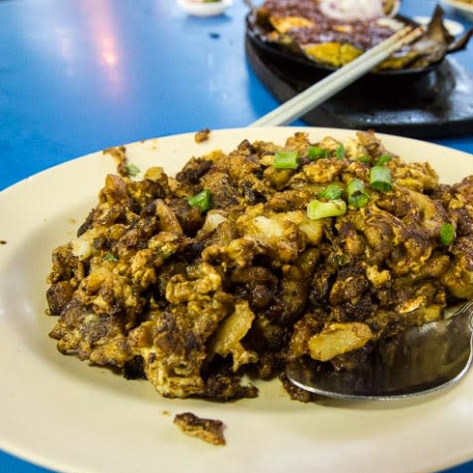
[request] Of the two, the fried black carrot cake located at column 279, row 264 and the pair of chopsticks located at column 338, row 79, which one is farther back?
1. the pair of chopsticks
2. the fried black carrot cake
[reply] 1
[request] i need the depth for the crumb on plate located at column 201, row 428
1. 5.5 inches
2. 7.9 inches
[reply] 2
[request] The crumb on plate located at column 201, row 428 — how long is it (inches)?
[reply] 0.7 inches
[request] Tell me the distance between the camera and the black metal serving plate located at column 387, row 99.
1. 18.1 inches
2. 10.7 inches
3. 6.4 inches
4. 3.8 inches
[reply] 1
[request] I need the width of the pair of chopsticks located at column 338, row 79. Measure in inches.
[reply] 0.5 inches
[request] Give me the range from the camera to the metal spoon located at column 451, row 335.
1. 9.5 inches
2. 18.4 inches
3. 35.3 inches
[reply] 1
